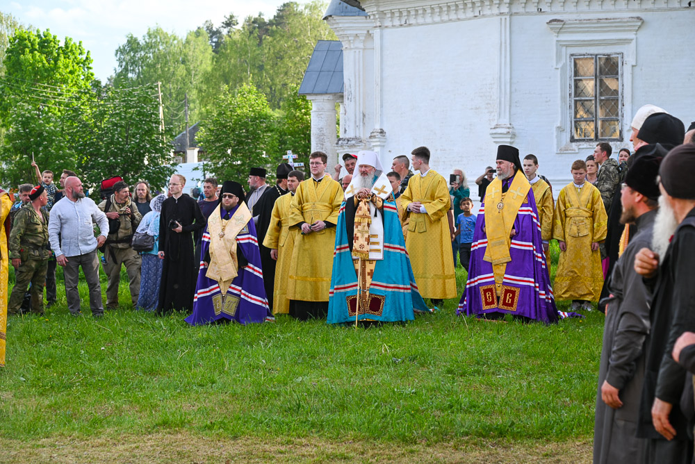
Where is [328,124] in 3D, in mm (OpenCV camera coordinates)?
(-619, -3478, 26328)

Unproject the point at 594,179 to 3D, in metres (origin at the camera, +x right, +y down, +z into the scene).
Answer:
(3.35, -0.71, 11.01)

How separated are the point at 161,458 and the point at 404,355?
114 inches

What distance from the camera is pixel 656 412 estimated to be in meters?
3.16

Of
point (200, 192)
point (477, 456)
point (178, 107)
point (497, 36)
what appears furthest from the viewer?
point (178, 107)

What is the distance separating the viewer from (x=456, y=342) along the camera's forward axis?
7973 mm

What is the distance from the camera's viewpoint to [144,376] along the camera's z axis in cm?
724

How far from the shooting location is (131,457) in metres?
5.18

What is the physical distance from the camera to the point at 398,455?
16.8ft

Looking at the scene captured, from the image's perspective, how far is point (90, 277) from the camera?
10391mm

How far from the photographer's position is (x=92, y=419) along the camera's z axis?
5.92 meters

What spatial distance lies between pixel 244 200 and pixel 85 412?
187 inches

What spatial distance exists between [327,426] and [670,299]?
2.98 metres

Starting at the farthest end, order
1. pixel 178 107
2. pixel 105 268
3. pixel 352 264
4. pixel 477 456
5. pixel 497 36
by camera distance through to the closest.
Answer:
1. pixel 178 107
2. pixel 497 36
3. pixel 105 268
4. pixel 352 264
5. pixel 477 456

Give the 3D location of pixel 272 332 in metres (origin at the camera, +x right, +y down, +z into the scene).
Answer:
(-0.82, 1.09, 8.85)

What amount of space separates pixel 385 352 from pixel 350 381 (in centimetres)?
99

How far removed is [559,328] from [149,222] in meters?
5.57

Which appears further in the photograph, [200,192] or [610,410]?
[200,192]

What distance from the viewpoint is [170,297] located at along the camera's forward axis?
1062 centimetres

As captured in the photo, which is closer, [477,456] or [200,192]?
[477,456]

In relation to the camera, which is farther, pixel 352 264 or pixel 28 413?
pixel 352 264

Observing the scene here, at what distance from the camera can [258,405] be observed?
618 cm

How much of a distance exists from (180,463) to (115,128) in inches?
671
